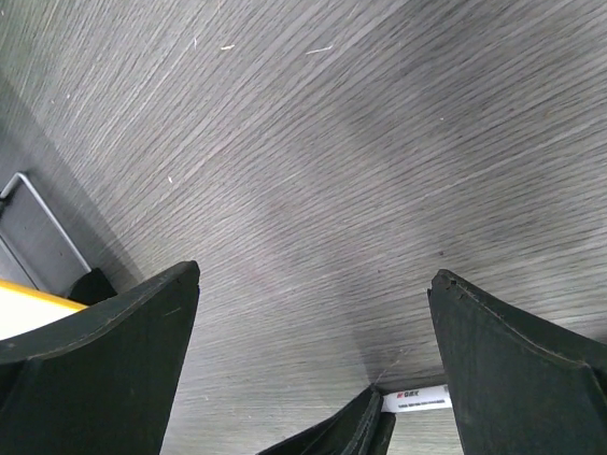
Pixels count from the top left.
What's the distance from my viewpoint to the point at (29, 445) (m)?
0.067
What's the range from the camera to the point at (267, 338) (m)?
0.275
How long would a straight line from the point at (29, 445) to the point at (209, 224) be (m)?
0.188
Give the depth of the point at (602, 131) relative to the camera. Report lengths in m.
0.124
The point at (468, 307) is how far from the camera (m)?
0.107
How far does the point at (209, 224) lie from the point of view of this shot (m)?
0.252
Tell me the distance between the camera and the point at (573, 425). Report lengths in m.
0.063
